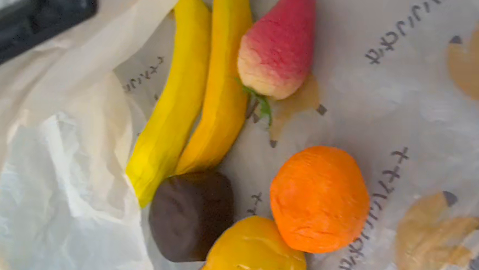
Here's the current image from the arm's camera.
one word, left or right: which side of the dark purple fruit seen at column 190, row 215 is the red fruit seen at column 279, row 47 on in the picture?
right
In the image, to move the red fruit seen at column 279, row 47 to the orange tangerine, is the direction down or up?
down
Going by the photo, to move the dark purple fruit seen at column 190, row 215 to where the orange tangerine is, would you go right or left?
right
